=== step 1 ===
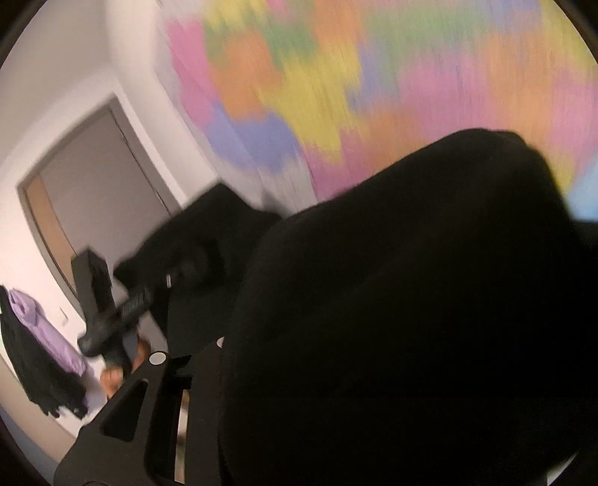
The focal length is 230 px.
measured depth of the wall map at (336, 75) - 18cm
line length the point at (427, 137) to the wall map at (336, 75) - 11cm
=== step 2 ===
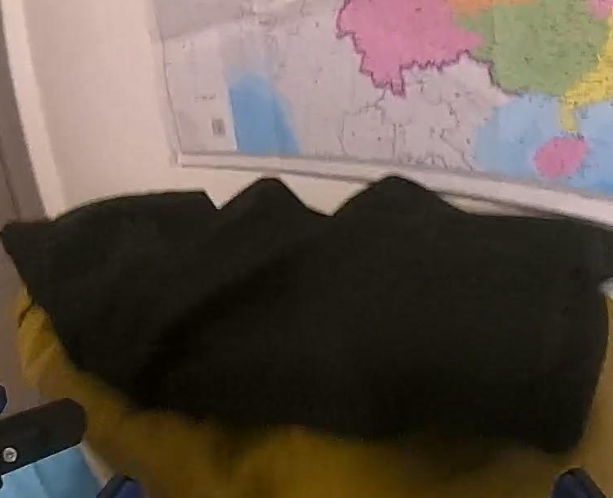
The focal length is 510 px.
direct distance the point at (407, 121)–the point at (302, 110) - 13cm
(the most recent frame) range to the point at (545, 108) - 30cm
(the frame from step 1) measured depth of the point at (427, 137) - 17cm
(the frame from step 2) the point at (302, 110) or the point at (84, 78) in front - the point at (302, 110)
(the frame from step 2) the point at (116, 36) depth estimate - 74cm
